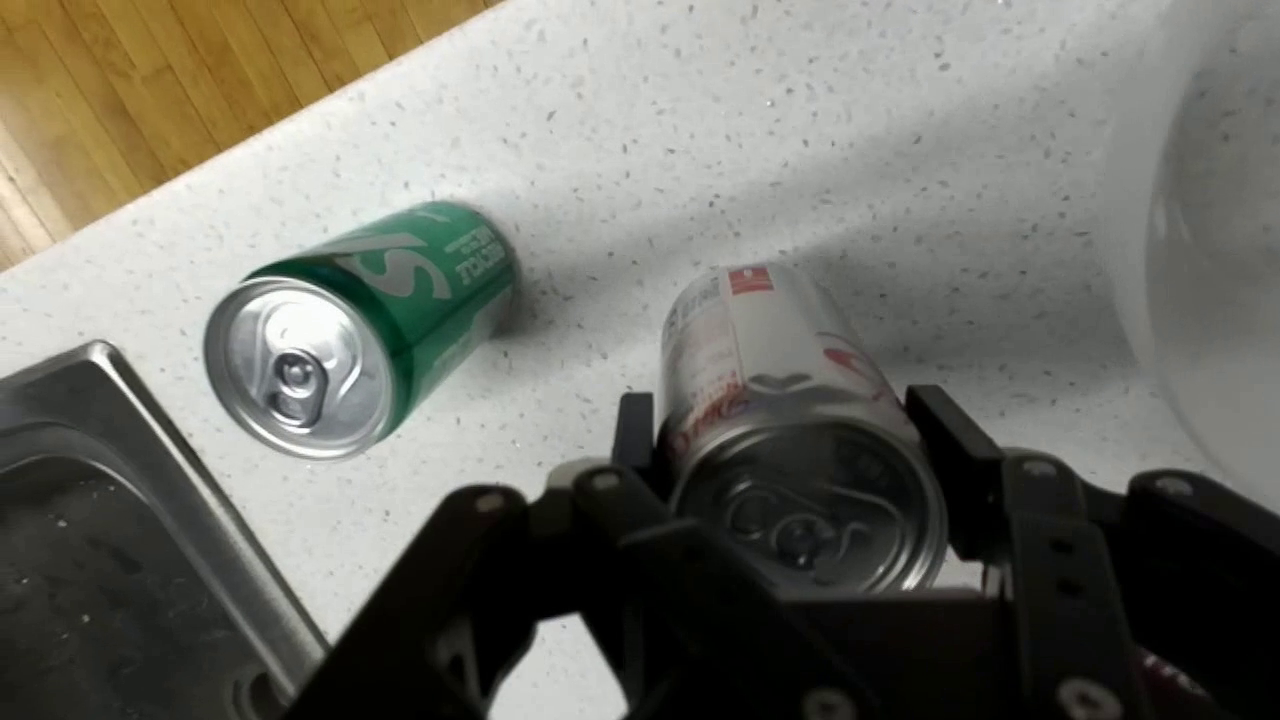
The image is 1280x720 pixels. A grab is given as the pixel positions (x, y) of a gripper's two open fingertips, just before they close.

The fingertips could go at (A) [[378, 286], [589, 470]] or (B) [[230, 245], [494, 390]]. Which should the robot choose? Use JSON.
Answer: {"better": "B", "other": "finger_hits_object"}

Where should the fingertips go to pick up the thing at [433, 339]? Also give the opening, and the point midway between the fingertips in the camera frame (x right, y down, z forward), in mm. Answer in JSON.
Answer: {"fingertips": [[273, 225], [435, 434]], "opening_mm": 77, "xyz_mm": [-87, -5, 221]}

